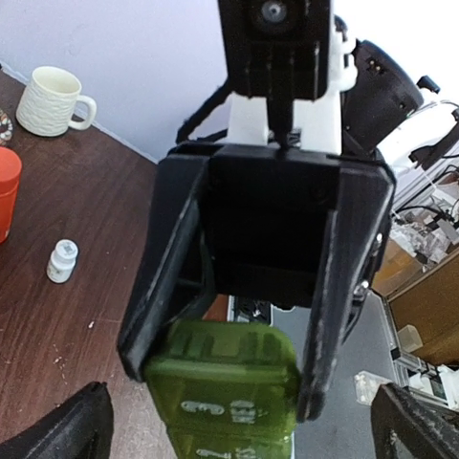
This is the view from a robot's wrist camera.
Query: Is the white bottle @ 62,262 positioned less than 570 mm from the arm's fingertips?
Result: Yes
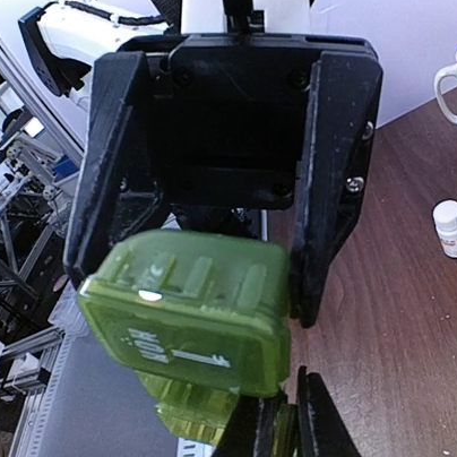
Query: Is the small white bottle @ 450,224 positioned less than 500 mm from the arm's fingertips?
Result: Yes
